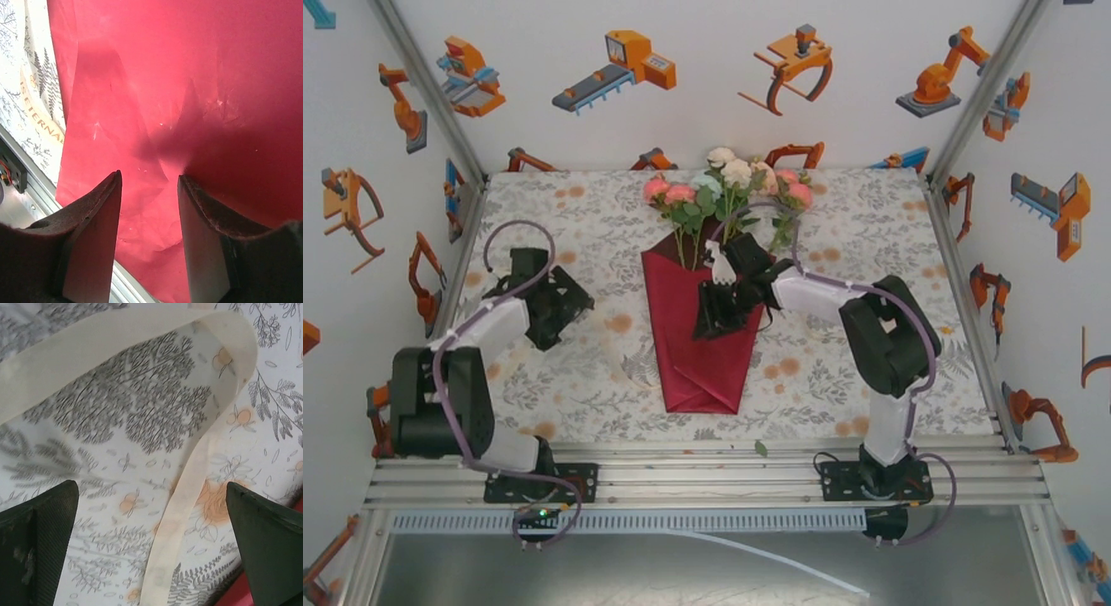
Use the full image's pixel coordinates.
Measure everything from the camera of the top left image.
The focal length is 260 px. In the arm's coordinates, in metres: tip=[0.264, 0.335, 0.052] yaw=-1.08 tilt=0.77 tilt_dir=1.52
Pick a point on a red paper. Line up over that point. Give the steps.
Red paper: pixel (235, 75)
Where the gripper would land: (165, 166)
Error right in the picture ~ 0.034 m
Error up in the picture ~ 0.062 m
Picture right, in the arm's axes = (cos(yaw), sin(yaw)) = (cos(-1.08), sin(-1.08)) = (0.471, -0.882)
Picture up, in the arm's axes = (-sin(yaw), cos(yaw)) = (0.882, 0.471)
Move = error right * picture right + error up * picture up = 0.034 * (0.471, -0.882) + 0.062 * (0.882, 0.471) = (0.071, -0.001) m
Goal = tip + move = (0.264, 0.335) + (0.071, -0.001) = (0.335, 0.334) m
Length of the move = sqrt(0.071**2 + (-0.001)**2) = 0.071 m
Lined up already (within 0.02 m)? 0.071 >= 0.02, so no
